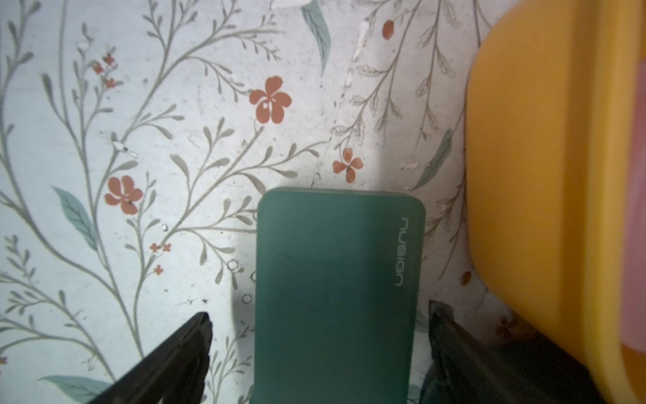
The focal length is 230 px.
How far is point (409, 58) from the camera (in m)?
0.11
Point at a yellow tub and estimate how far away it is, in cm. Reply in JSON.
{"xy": [550, 91], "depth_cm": 7.1}
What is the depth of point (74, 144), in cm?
9.8
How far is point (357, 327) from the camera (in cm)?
9.6
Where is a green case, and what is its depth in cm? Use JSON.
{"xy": [339, 256], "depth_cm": 9.1}
